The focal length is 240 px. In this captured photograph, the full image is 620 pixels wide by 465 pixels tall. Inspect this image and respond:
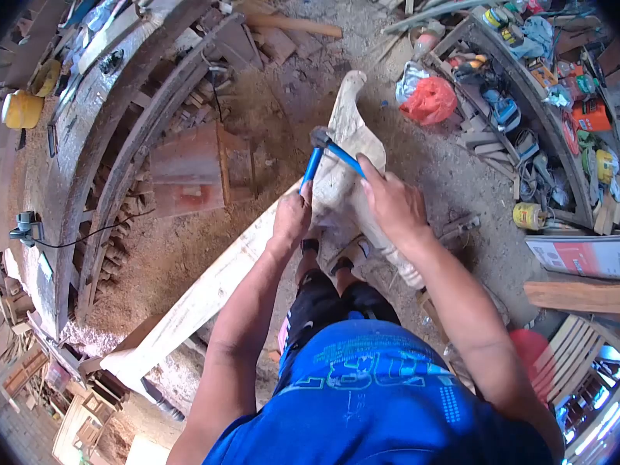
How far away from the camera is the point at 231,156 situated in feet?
3.71

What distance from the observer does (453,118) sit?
39.00 inches

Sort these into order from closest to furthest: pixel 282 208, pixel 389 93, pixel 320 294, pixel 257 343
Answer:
pixel 257 343 < pixel 282 208 < pixel 320 294 < pixel 389 93

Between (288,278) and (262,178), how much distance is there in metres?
0.56

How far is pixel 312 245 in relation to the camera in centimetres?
112.1

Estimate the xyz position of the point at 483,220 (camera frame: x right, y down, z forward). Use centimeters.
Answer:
(102.9, -7.2, 113.7)

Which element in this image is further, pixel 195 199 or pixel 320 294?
pixel 195 199

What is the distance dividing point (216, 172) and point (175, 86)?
1.209ft

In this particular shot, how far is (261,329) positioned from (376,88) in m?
1.15

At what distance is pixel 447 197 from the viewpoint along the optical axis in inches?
44.35

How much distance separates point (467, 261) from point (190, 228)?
1.64 m

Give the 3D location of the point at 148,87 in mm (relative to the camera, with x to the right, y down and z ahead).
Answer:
(-768, -694, 781)

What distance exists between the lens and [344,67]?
1.00m

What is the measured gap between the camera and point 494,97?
0.73 meters

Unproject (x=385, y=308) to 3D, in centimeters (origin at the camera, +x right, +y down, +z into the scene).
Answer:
(21.6, 21.7, 63.4)

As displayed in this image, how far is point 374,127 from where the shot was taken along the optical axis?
3.489 feet

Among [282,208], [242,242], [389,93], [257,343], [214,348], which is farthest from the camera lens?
[389,93]

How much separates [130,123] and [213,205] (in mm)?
1002

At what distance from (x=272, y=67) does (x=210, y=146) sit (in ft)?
2.05

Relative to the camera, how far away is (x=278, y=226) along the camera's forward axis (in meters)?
0.45

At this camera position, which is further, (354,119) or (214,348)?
(354,119)

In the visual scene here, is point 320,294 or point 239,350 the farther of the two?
point 320,294

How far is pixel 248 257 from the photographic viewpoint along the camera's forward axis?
1.921 ft
